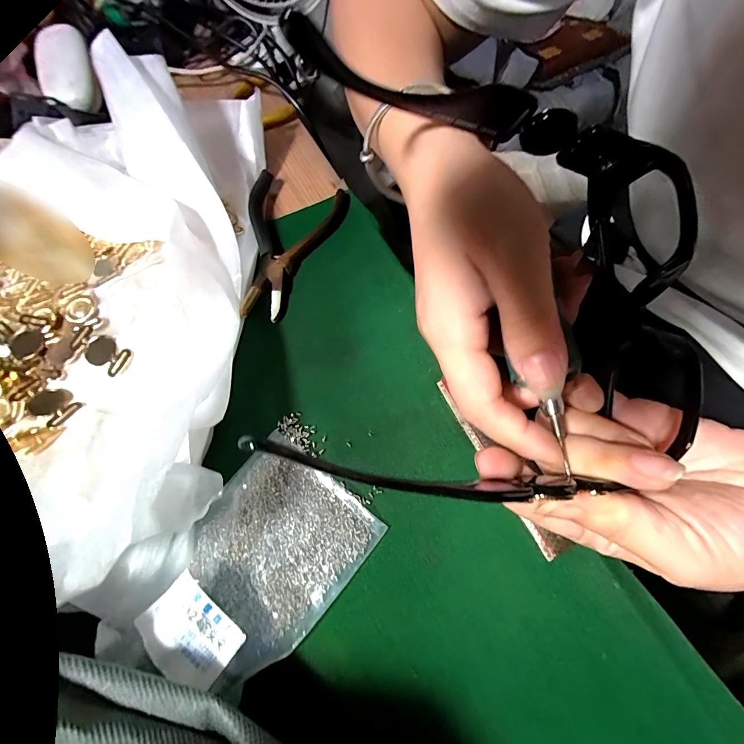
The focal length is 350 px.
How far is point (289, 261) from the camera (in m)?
0.281
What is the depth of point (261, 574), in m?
0.183
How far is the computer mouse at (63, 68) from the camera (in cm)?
36.8
